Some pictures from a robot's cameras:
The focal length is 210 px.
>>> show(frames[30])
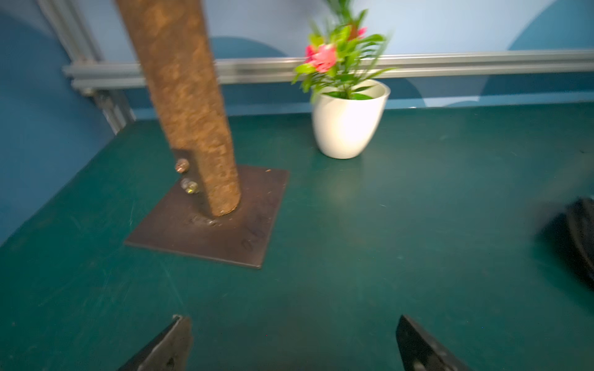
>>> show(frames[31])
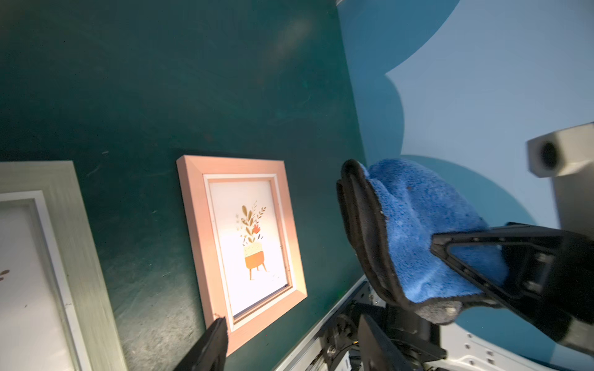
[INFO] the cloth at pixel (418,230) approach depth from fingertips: 3 inches
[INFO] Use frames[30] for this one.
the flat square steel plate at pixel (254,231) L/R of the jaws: left
